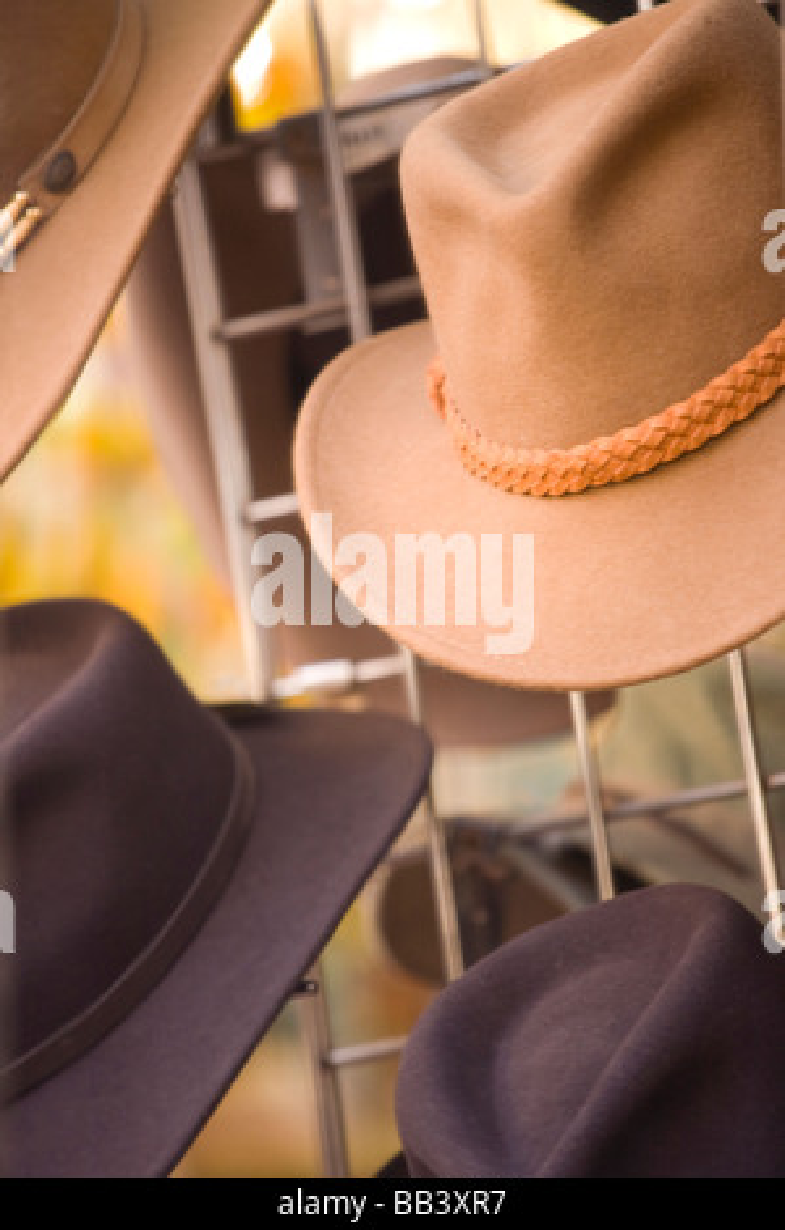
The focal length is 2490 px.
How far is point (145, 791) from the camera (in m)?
1.11
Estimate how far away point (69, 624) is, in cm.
118.8
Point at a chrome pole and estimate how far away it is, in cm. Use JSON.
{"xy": [438, 846], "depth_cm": 120.0}
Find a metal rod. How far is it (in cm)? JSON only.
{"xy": [221, 414], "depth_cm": 124.6}
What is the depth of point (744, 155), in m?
0.97
